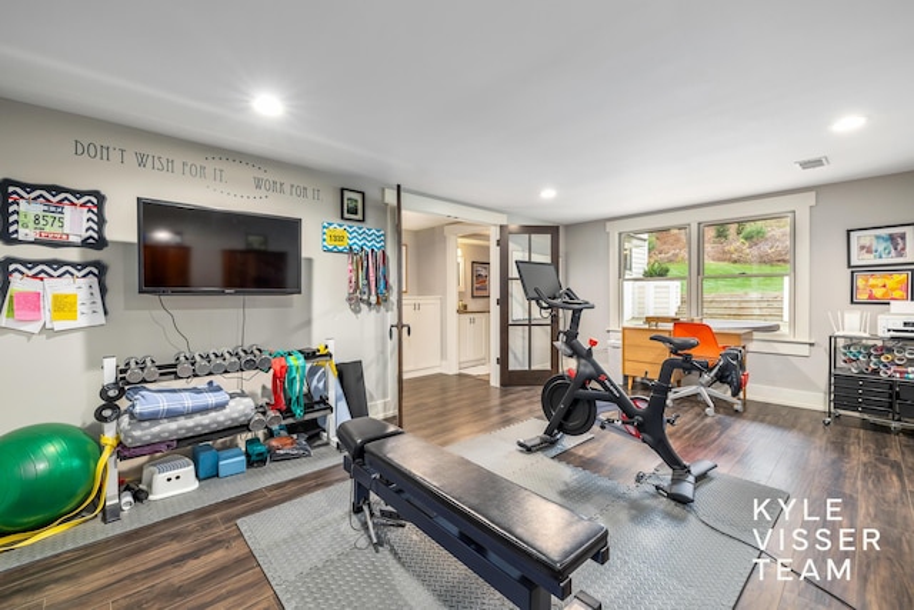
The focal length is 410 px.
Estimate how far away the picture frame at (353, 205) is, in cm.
371.9
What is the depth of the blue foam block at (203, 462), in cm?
269.1
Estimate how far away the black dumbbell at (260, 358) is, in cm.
280.7
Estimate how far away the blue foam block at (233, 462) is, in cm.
274.4
